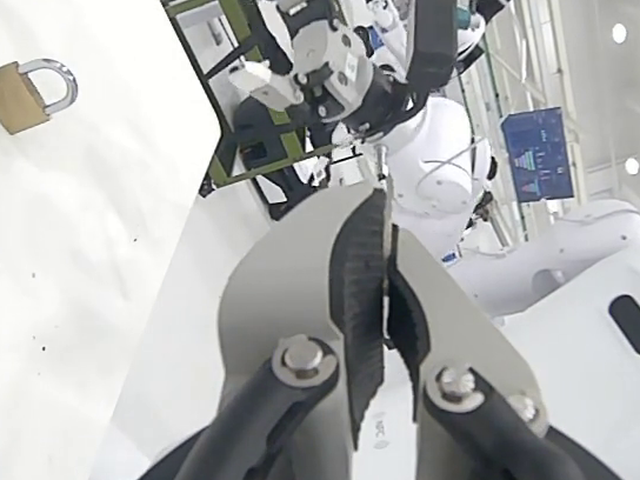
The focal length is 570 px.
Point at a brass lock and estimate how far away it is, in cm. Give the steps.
Position in the image: (19, 107)
Edge pixels: (18, 64), (41, 123)
Span in the image = √((41 − 18)² + (123 − 64)²) = 63 px
Actual span ≈ 4.2 cm
Distance from the camera = focal length × actual span / span in the image = 570 × 4.2 / 63 = 38.0 cm
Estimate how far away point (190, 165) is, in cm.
69.7
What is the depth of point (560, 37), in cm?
571.7
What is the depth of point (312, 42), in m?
0.423
